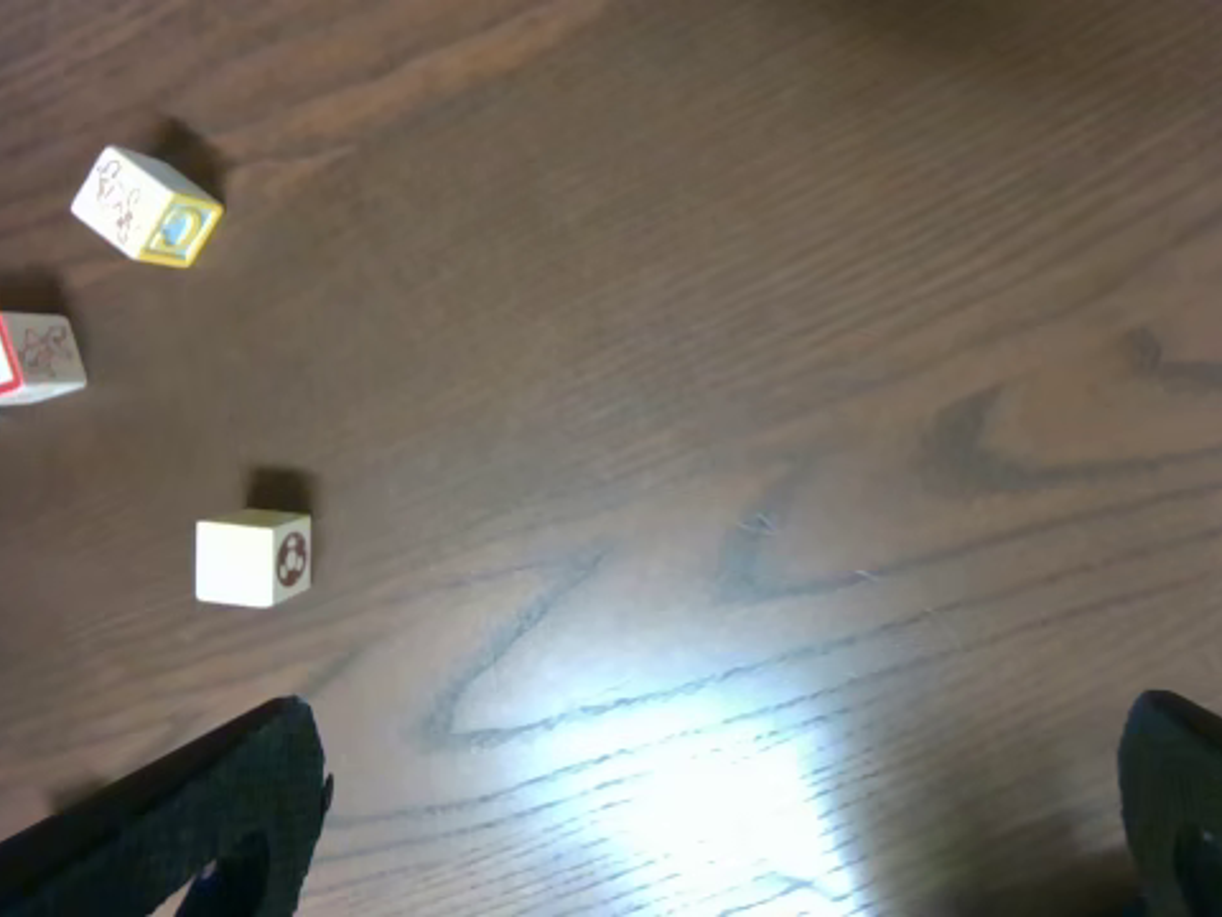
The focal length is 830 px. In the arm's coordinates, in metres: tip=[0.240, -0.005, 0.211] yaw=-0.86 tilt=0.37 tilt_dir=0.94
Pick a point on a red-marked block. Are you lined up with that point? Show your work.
Red-marked block: at (11, 357)
Spot straight below the gripper: (761, 504)
Gap right in the picture ≈ -0.279 m
Gap up in the picture ≈ 0.056 m
Picture right, in the arm's axes = (cos(yaw), sin(yaw)) = (cos(-0.86), sin(-0.86)) = (0.652, -0.758)
Picture up, in the arm's axes = (-sin(yaw), cos(yaw)) = (0.758, 0.652)
Move = gap right * picture right + gap up * picture up = -0.279 * (0.652, -0.758) + 0.056 * (0.758, 0.652) = (-0.139, 0.248) m
Goal = tip + move = (0.240, -0.005) + (-0.139, 0.248) = (0.101, 0.243) m
Length of the move = sqrt((-0.139)^2 + 0.248^2) = 0.284 m
Lined up (within 0.02 m)? 0.284 >= 0.02, so no
